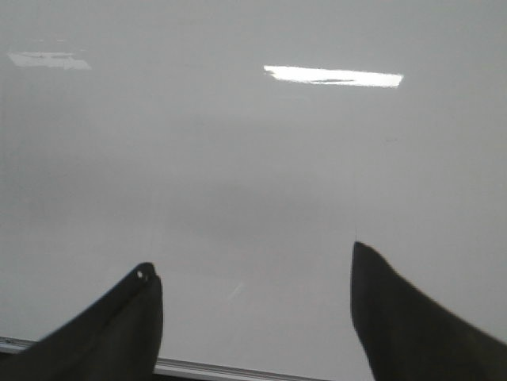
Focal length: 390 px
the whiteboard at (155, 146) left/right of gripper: left
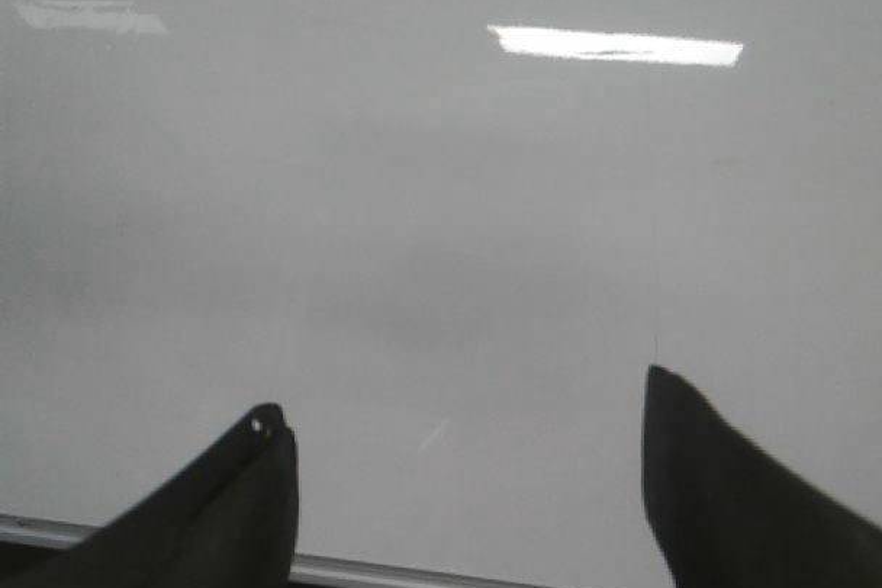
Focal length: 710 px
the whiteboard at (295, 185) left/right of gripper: left
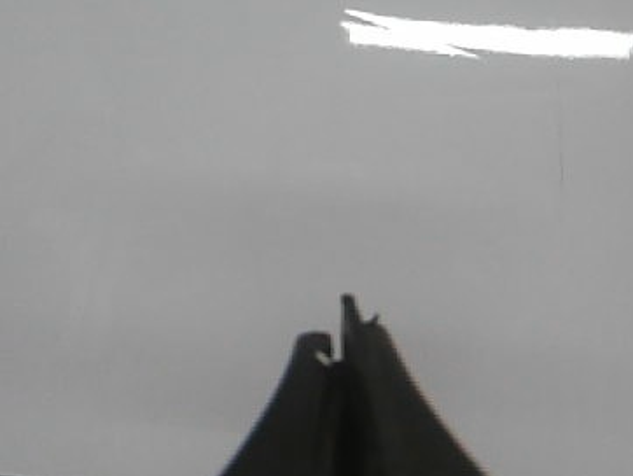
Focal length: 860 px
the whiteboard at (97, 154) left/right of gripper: left
